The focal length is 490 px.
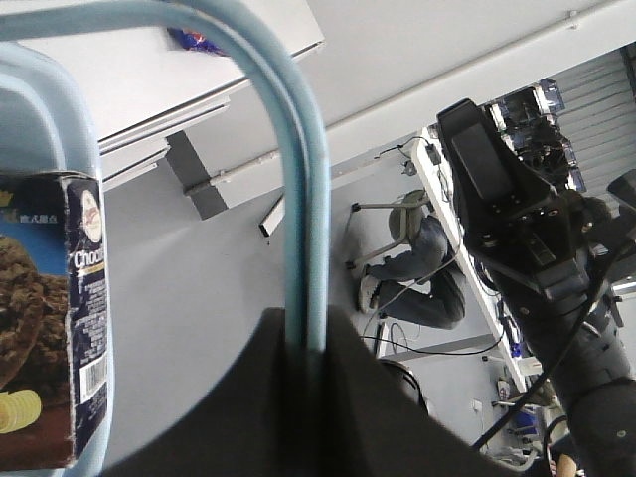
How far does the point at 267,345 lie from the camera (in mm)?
93

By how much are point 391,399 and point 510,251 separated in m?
0.272

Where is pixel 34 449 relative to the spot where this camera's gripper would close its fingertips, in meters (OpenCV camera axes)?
(-0.124, 0.075, 0.103)

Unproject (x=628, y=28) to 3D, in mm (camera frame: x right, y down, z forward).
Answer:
(743, -437, 1136)

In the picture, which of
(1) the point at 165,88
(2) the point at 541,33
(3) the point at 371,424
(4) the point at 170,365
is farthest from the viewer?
(4) the point at 170,365

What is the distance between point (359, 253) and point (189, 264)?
4.492ft

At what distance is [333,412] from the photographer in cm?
8.1

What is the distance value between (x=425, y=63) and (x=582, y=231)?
3.411ft

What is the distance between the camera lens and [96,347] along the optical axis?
0.244 meters

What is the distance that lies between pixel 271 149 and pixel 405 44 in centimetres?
48.2

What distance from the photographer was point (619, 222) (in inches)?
12.45

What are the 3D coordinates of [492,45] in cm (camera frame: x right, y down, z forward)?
(45.5, -42.3, 121.1)

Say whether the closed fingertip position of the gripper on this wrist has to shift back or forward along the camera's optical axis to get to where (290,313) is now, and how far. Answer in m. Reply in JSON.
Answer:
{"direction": "back", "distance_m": 0.025}

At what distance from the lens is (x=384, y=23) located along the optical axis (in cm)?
123.5

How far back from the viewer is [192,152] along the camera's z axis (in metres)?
1.534

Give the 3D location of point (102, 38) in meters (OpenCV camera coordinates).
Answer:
(-0.213, -0.187, 0.516)

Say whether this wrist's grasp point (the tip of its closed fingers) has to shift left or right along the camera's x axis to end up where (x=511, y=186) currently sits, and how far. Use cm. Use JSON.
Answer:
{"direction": "right", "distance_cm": 12.9}

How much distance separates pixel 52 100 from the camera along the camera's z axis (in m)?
0.235

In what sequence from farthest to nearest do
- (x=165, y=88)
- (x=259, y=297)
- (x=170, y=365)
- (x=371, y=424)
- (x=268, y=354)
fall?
(x=259, y=297), (x=170, y=365), (x=165, y=88), (x=268, y=354), (x=371, y=424)

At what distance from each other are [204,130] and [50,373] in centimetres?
131.4

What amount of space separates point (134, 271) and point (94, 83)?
0.964m

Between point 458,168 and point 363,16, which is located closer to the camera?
point 458,168

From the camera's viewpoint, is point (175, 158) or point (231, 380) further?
point (175, 158)

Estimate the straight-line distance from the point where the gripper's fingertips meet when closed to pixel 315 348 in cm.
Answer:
2.9

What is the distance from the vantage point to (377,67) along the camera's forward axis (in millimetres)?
1289

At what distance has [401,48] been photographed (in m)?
1.254

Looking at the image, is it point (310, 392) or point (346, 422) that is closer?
point (346, 422)
